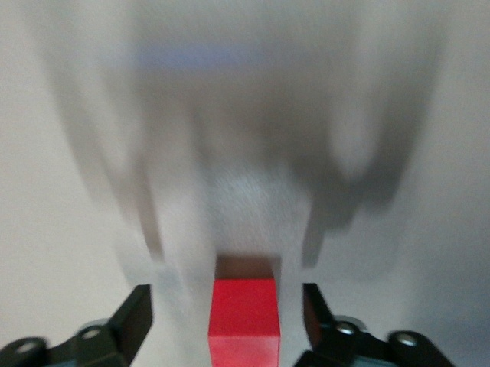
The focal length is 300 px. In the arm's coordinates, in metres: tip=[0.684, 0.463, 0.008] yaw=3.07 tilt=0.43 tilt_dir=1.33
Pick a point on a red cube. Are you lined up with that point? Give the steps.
Red cube: pixel (243, 336)
Spot straight below the gripper: (227, 292)
Error right in the picture ≈ 0.012 m
Error up in the picture ≈ 0.007 m, ignoring height (the point only appears below the landing spot because of the viewpoint)
Picture right, in the arm's axes = (cos(yaw), sin(yaw)) = (cos(3.07), sin(3.07)) = (-0.997, 0.072)
Picture up, in the arm's axes = (-sin(yaw), cos(yaw)) = (-0.072, -0.997)
Move = error right × picture right + error up × picture up = 0.012 × (-0.997, 0.072) + 0.007 × (-0.072, -0.997) = (-0.012, -0.006) m
Target = tip + move = (0.684, 0.463) + (-0.012, -0.006) = (0.672, 0.457) m
Distance to move = √((-0.012)² + (-0.006)²) = 0.013 m
Lined up (within 0.02 m)? 0.013 < 0.02, so yes
